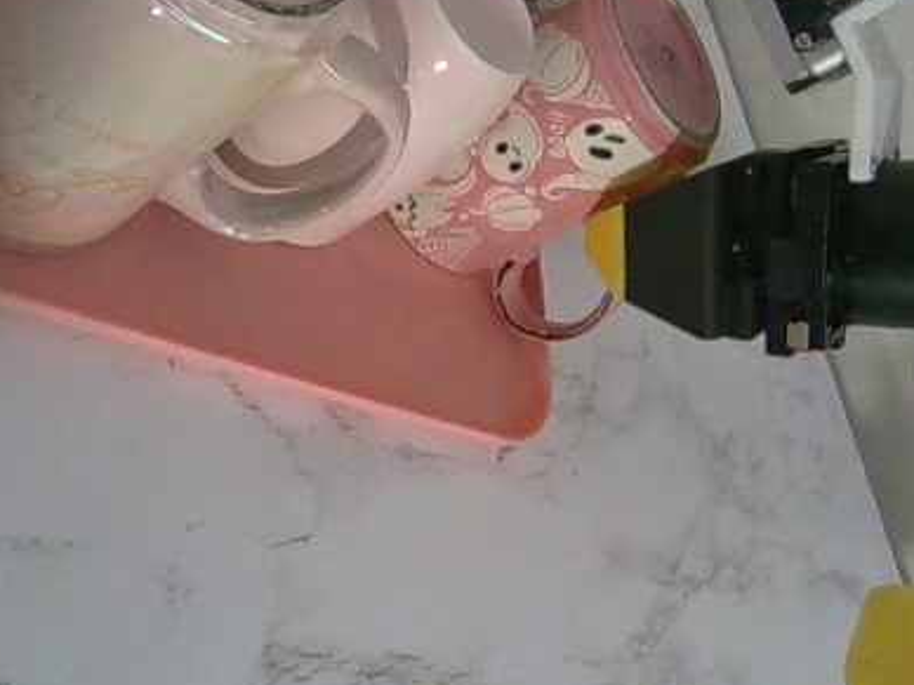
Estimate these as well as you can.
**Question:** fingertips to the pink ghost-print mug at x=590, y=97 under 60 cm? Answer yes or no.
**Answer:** yes

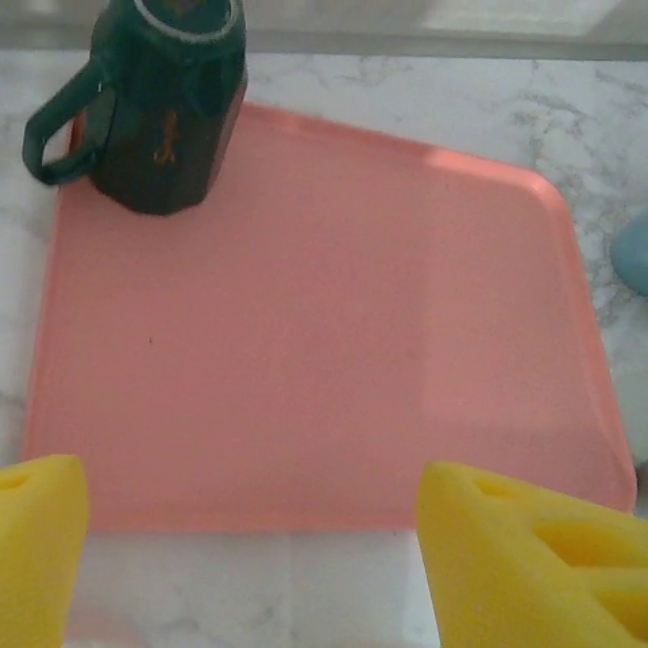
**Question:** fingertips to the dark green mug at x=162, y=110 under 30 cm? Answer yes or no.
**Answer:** yes

